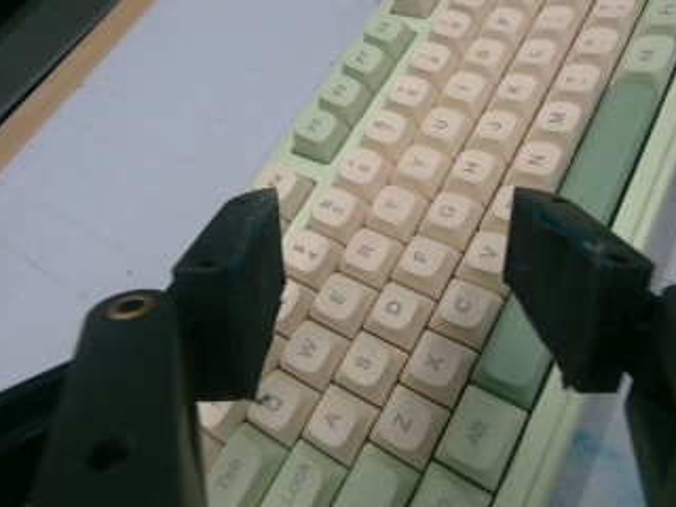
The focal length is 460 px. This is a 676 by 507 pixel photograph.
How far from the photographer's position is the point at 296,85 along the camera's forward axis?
0.26m

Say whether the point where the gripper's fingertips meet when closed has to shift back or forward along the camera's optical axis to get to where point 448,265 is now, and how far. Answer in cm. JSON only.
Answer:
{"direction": "forward", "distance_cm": 3.7}

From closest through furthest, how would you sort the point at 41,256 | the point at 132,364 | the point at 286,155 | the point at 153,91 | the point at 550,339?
the point at 132,364, the point at 550,339, the point at 286,155, the point at 41,256, the point at 153,91

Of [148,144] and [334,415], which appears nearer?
[334,415]

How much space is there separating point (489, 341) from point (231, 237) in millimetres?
82

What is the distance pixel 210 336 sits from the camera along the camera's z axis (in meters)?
0.08

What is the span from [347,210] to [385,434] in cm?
7.5

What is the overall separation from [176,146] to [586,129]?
0.22m

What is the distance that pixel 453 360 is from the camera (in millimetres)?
128

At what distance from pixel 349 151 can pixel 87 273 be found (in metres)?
0.16

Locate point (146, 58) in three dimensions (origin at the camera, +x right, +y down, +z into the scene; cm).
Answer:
(-13.5, -13.9, 33.5)

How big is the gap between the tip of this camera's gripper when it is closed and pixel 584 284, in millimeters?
44

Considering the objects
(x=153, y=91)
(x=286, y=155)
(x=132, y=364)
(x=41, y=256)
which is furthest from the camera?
(x=153, y=91)

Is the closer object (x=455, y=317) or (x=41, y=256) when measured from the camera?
(x=455, y=317)

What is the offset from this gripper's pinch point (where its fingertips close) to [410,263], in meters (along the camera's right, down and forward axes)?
(0.011, 0.008, 0.040)

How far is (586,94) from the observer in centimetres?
15.3

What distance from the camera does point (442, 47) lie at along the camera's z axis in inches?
7.19

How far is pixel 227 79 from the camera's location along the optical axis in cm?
28.9

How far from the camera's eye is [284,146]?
0.19 m

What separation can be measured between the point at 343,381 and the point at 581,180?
0.10 m

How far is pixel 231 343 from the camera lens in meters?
0.08

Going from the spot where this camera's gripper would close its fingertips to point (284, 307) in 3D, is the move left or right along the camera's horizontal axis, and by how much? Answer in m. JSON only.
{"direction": "left", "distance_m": 0.030}

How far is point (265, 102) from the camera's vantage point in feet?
0.87

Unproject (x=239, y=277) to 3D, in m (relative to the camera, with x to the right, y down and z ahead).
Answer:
(-0.017, 0.004, 0.080)

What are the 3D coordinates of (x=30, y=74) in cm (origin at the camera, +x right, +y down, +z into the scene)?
(-90.6, -52.9, 142.1)

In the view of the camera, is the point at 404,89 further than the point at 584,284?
Yes

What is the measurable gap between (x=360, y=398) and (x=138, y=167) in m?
0.21
